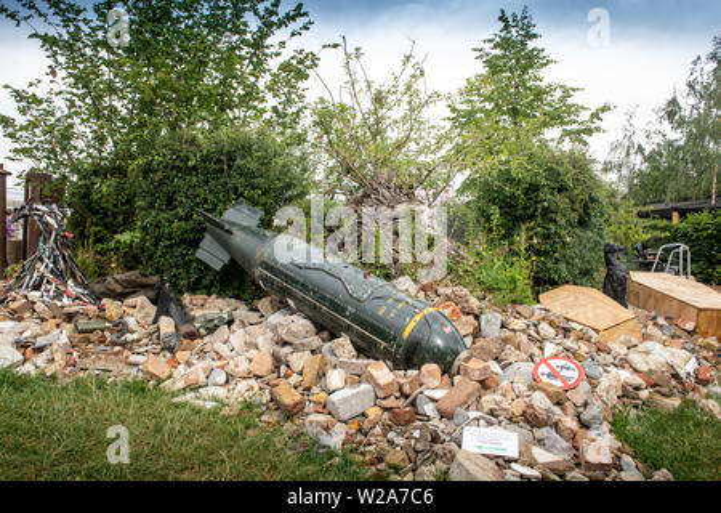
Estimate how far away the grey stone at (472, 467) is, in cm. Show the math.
Edges: (448, 475), (504, 475)
True size ≈ 30.8 cm
Size in the image = 504 − 448 = 56 px
Focal length ≈ 360 px
Distance = focal length × true size ÷ size in the image = 360 × 30.8 ÷ 56 = 198.0 cm
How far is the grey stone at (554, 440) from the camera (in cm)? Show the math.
Edges: (536, 429), (569, 458)
True size ≈ 28.1 cm
Size in the image = √((569 − 536)² + (458 − 429)²) = 44 px
Distance = focal length × true size ÷ size in the image = 360 × 28.1 ÷ 44 = 229.9 cm
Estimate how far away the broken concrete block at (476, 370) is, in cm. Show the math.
Edges: (460, 364), (493, 375)
True size ≈ 27.2 cm
Size in the image = √((493 − 460)² + (375 − 364)²) = 35 px
Distance = focal length × true size ÷ size in the image = 360 × 27.2 ÷ 35 = 279.8 cm
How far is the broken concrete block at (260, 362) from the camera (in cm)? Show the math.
Edges: (261, 351), (261, 377)
True size ≈ 23.5 cm
Size in the image = 377 − 351 = 26 px
Distance = focal length × true size ÷ size in the image = 360 × 23.5 ÷ 26 = 325.4 cm
